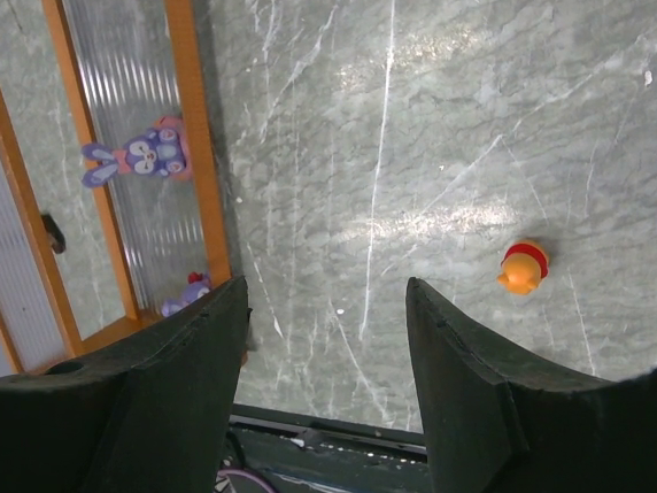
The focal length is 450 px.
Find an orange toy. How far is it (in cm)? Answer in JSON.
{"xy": [525, 261], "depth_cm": 28.3}
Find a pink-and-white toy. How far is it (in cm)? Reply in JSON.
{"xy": [157, 152], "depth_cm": 41.3}
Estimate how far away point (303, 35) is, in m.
0.337
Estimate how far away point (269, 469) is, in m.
0.582
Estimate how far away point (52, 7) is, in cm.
42.7
